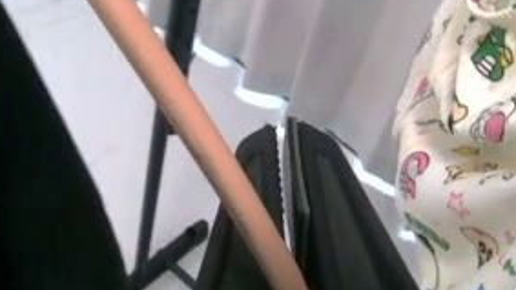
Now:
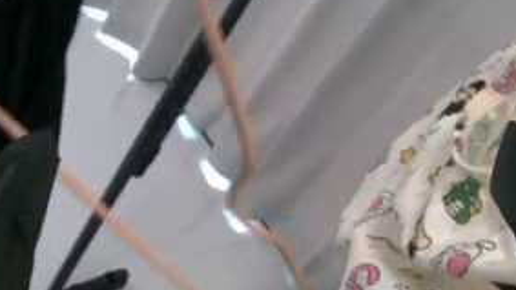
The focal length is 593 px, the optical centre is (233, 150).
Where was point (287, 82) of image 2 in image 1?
out of view
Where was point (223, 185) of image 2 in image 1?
[274, 103]
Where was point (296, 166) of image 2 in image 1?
[336, 62]
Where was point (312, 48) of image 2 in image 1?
out of view
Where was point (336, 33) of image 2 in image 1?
out of view
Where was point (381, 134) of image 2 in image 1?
out of view
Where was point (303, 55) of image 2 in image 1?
out of view
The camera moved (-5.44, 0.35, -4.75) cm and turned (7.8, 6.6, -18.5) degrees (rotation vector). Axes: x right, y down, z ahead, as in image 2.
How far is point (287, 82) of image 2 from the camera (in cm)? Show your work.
In image 1: out of view, so can't triangulate
Estimated depth ~ 158.9 cm
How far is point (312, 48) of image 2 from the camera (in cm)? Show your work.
In image 1: out of view, so can't triangulate
Estimated depth ~ 151.3 cm
